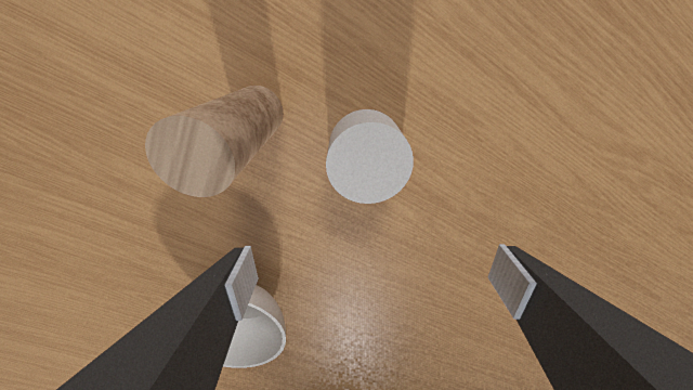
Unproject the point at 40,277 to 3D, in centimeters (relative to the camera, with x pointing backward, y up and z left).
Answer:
(-24.4, -7.7, 28.5)

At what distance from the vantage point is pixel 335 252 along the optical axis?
0.231 metres

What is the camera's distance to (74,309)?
26.5 cm

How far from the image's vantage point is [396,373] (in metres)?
0.326

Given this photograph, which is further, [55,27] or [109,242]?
[109,242]

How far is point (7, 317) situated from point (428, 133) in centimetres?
45.1

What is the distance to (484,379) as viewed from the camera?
33.5 centimetres

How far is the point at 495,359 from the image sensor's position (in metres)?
0.313

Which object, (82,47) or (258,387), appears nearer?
(82,47)

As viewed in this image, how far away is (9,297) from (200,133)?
1.137 feet

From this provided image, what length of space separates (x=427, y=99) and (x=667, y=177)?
198mm

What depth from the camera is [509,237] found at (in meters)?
0.224

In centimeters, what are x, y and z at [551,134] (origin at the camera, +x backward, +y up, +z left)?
(-18.1, 4.2, -14.2)

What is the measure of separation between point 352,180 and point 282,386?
327 mm

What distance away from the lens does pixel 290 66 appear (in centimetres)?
15.9

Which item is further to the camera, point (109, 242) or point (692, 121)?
point (109, 242)

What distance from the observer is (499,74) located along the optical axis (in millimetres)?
162

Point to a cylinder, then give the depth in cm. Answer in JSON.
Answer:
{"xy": [368, 157], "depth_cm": 15.1}
